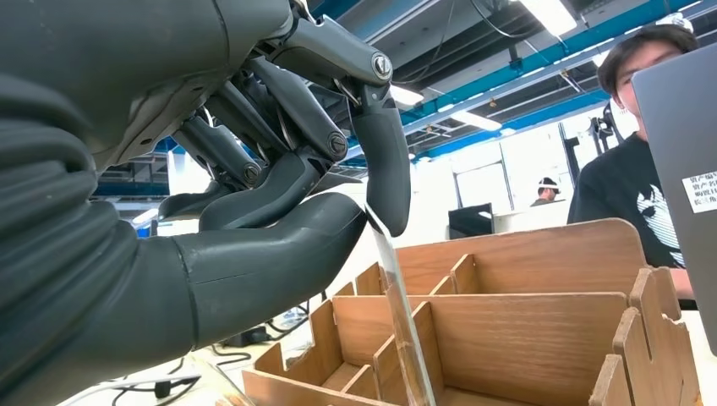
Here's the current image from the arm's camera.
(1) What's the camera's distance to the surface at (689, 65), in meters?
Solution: 0.274 meters
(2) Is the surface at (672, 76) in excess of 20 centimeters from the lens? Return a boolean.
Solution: true
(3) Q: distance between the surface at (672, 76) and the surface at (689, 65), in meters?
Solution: 0.011 meters
